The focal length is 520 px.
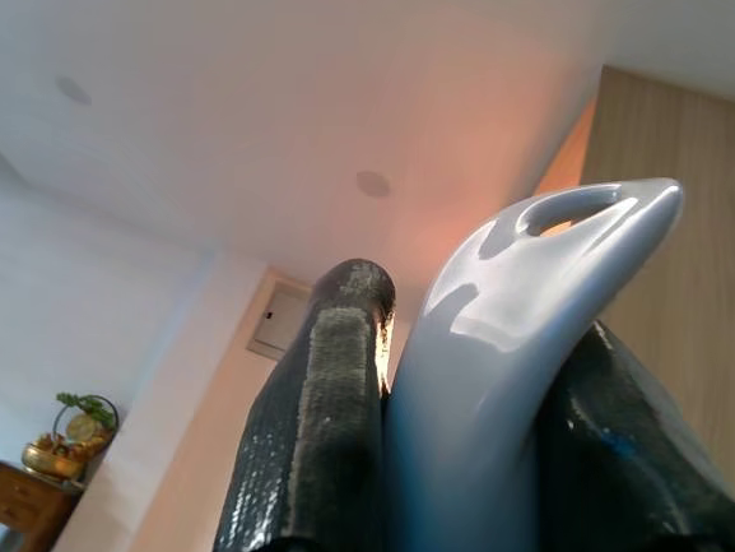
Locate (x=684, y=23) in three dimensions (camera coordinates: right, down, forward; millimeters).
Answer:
(504, -402, 825)

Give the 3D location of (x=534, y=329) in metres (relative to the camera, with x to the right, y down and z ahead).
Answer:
(0.019, 0.006, 0.060)

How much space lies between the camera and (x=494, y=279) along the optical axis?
69 mm

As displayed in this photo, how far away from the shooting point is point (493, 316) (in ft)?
0.213

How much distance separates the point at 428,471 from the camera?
60 mm

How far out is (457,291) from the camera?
73mm

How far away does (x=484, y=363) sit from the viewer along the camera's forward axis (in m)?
0.062

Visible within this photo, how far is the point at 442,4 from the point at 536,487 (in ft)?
3.131

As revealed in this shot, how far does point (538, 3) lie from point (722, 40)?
0.297m

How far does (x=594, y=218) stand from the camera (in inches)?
2.64

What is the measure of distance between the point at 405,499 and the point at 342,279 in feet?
0.107

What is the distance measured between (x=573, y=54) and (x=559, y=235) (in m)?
0.974

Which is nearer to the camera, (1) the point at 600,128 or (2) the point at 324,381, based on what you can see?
(2) the point at 324,381

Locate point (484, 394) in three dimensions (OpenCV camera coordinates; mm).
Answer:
(13, 14, 60)

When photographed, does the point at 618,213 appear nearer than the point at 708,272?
Yes

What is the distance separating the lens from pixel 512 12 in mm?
860

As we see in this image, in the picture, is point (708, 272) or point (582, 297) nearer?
point (582, 297)

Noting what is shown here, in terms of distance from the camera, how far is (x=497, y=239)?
75 millimetres

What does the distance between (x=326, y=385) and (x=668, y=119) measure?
1.005 meters

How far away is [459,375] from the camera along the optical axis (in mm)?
63
